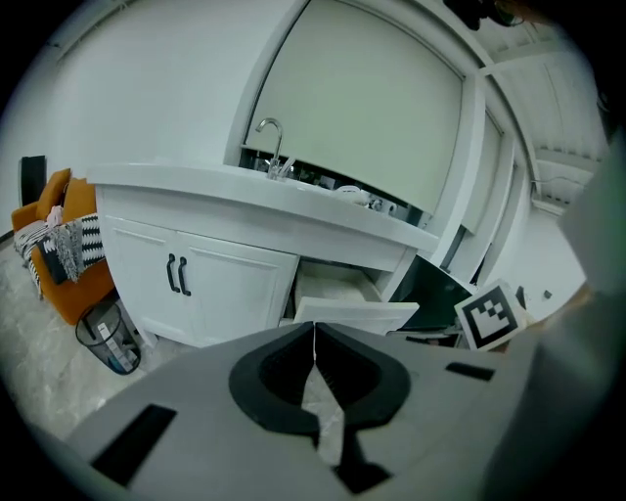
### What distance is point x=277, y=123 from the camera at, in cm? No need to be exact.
The camera is 48 centimeters from point x=277, y=123.

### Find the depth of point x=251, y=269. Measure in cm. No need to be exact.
It's roughly 34 centimeters from the lens.

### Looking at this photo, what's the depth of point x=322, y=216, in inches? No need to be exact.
It's 11 inches away.

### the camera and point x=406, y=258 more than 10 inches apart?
Yes

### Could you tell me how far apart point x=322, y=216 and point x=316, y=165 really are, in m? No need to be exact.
The distance is about 0.74 meters.

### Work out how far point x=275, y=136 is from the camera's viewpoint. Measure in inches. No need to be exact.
It's 29 inches away.

